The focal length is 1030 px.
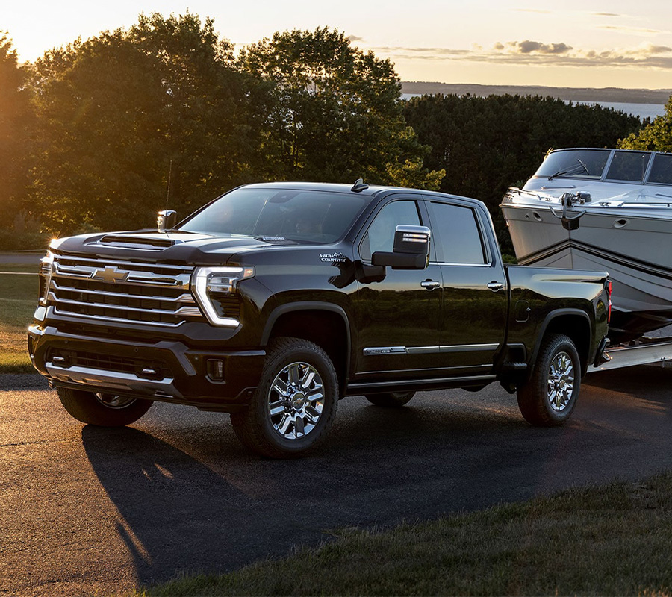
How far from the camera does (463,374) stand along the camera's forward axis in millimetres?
9328

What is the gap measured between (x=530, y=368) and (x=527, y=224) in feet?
20.4

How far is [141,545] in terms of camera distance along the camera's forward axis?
5523 mm

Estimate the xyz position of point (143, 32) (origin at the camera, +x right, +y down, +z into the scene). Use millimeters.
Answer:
(-9976, -13811, 53188)

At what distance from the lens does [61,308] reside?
7746 mm

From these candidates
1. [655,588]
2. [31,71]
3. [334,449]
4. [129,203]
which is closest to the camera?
[655,588]

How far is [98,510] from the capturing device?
20.1ft

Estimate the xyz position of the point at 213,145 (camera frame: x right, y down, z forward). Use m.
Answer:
(-5.95, -7.43, 49.62)

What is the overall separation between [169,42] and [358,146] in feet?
36.6

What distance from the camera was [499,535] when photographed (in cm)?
576

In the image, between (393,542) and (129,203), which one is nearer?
(393,542)

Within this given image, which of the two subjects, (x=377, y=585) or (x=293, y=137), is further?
(x=293, y=137)

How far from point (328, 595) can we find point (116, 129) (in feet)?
155

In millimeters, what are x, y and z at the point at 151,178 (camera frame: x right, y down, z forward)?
(-9061, -5900, 50469)

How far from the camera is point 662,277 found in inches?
570

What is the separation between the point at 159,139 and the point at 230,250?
44.0 metres

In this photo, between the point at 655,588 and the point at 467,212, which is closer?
the point at 655,588

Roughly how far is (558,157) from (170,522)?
508 inches

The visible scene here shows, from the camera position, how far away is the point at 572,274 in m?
10.7

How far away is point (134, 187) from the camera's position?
49.0m

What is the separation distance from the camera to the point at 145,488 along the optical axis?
6.70 metres

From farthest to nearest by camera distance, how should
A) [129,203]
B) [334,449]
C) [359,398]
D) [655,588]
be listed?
[129,203]
[359,398]
[334,449]
[655,588]

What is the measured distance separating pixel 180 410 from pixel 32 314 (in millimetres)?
10205
